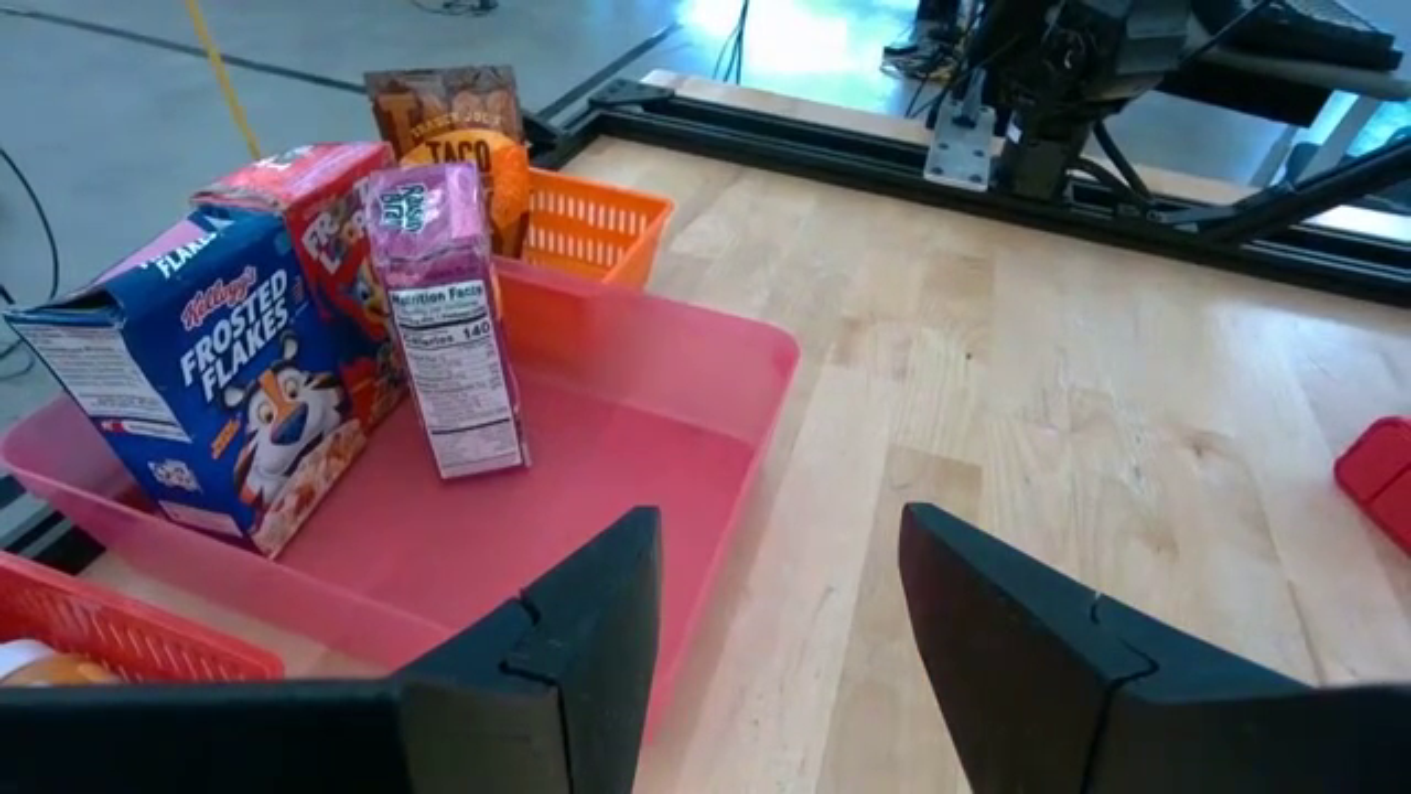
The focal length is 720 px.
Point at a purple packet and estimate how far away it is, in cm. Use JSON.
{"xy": [428, 230], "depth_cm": 25.6}
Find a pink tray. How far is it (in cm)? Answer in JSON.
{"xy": [653, 398], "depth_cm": 37.4}
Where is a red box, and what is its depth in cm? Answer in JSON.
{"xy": [300, 186], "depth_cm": 27.4}
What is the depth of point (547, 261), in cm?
45.5
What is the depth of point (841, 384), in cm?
40.3
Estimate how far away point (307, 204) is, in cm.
27.3
